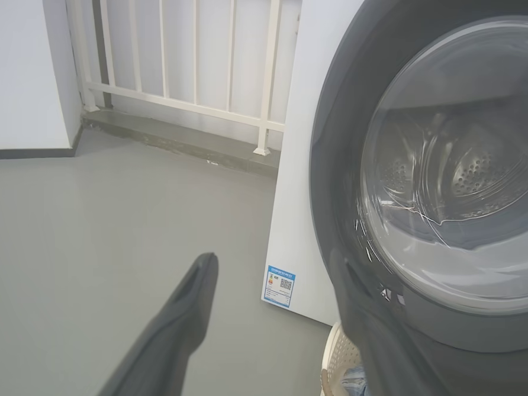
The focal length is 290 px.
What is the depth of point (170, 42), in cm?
121.1
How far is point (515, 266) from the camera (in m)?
0.47
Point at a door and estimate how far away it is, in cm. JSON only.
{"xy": [496, 166], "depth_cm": 44.7}
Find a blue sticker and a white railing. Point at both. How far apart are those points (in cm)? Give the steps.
Blue sticker: pixel (280, 286), depth ≈ 66.2 cm
White railing: pixel (196, 61), depth ≈ 120.9 cm
Difference in the image plane ≈ 86.3 cm
Depth difference = 120.9 - 66.2 = 54.7 cm
Total distance = √(difference in the image plane² + depth difference²) = √(86.3² + 54.7²) = 102.2 cm
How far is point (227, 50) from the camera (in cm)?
115.8
